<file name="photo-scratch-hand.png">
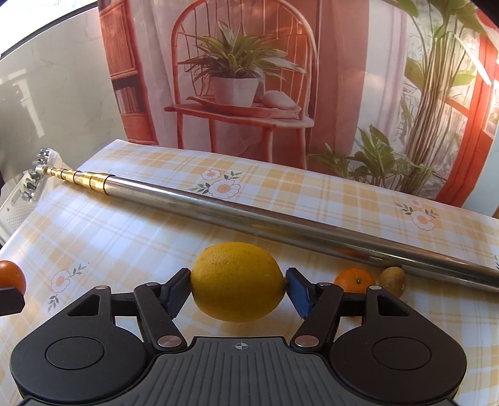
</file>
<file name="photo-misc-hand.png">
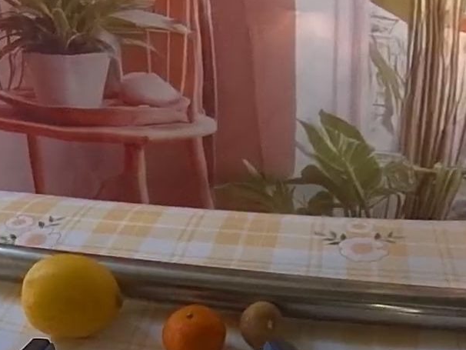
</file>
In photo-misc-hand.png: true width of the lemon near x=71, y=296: 64 millimeters
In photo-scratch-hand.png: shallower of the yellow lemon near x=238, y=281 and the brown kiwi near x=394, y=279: the yellow lemon
